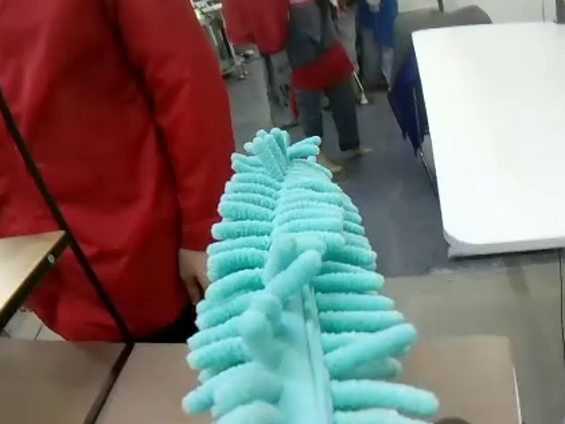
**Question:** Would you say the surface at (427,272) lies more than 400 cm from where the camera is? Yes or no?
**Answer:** no

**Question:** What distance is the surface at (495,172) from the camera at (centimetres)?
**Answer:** 64 cm

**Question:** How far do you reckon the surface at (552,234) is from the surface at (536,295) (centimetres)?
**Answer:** 110 cm

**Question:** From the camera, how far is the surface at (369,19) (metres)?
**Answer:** 3.13 m

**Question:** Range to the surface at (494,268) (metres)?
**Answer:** 1.60 m

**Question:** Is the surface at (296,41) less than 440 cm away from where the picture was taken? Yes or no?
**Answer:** yes

